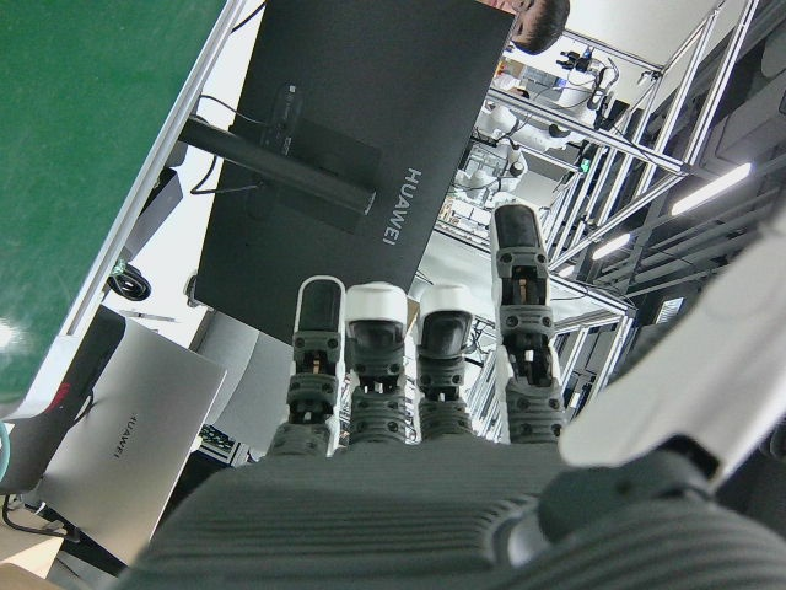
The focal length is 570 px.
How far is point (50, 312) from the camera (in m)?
0.279
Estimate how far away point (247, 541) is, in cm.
8.5
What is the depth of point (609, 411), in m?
0.082
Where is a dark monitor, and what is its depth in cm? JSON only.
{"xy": [366, 91], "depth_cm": 74.2}
